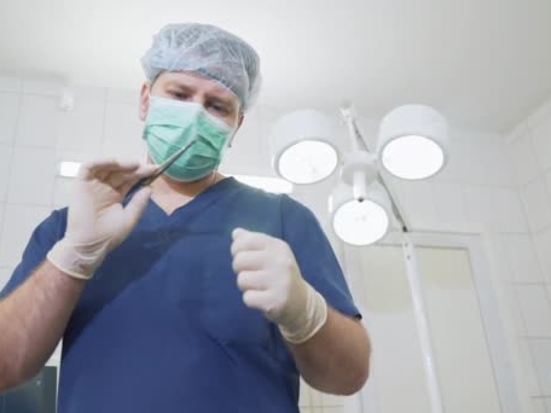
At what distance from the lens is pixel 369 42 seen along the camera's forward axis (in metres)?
2.04

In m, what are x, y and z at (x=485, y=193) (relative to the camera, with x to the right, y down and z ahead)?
(0.96, -0.06, 2.51)

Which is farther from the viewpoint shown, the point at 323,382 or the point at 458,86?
the point at 458,86

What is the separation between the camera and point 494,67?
2225 millimetres

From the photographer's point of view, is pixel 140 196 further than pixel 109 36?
No

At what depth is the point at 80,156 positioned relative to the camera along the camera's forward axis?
1990 millimetres

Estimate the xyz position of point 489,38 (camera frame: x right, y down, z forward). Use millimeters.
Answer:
(805, -634, 2060)

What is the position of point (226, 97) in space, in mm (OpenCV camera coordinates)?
(-78, -174, 856)

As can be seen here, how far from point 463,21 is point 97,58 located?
135 cm

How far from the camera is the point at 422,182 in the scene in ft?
7.87

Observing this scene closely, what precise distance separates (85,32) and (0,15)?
0.27 metres

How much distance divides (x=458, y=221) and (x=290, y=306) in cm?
200

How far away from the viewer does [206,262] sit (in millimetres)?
708

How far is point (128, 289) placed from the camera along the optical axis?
2.22ft

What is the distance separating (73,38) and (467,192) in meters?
1.77

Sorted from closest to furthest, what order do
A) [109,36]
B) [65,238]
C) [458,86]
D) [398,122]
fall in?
[65,238] < [398,122] < [109,36] < [458,86]

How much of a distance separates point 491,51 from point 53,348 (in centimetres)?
200

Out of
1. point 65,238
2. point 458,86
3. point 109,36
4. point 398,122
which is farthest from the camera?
point 458,86

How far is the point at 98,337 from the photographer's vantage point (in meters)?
0.65

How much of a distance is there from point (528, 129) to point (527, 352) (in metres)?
1.03

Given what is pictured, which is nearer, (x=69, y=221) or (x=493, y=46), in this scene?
(x=69, y=221)

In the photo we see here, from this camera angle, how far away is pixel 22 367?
2.07ft

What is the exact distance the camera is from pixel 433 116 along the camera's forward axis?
1307 millimetres
